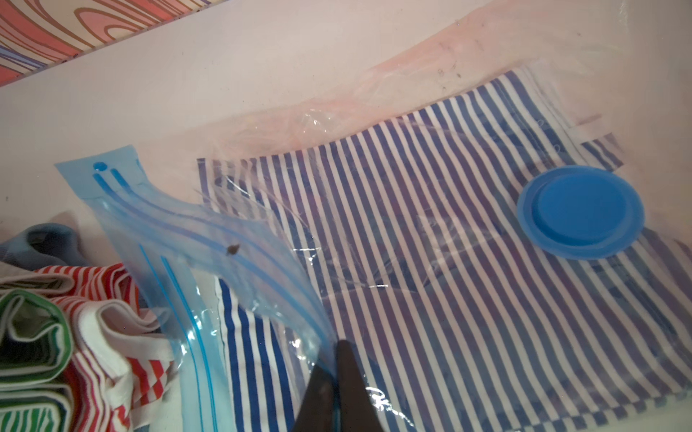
> what is distance between the spot at (x=54, y=265) and the spot at (x=554, y=414)
Use cm.
37.6cm.
> Distance of the spot at (x=227, y=29) from the lens, in cm?
28.3cm.
> Work out how far the spot at (x=613, y=248) is from the camera's viewpoint. Use cm.
14.7cm.
> The spot at (x=554, y=414) vs the spot at (x=54, y=265), which is nearer the lens?
The spot at (x=554, y=414).
